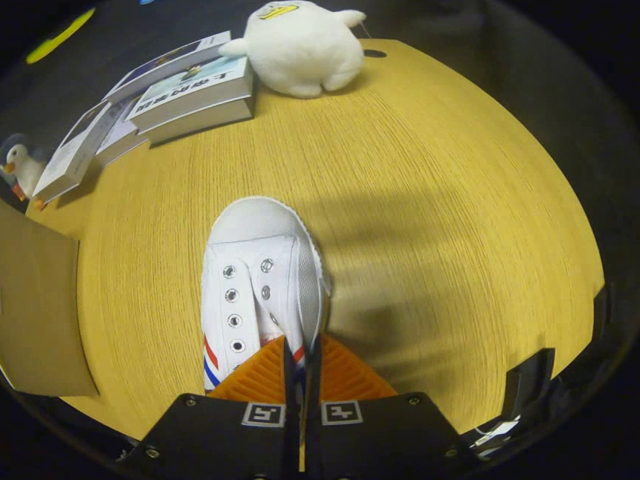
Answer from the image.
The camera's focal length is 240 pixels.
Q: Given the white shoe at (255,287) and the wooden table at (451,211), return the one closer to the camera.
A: The white shoe.
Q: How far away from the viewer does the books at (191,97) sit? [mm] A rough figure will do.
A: 206 mm.
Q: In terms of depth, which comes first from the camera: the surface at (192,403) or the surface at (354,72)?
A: The surface at (192,403).
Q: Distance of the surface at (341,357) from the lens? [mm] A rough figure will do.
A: 112 mm.
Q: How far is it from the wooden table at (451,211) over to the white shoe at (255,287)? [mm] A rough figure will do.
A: 174 mm.
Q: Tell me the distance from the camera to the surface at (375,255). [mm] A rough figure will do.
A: 187 mm.
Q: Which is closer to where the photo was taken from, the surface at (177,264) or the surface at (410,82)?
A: The surface at (177,264).
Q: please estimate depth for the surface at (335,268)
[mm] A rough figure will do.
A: 187 mm.
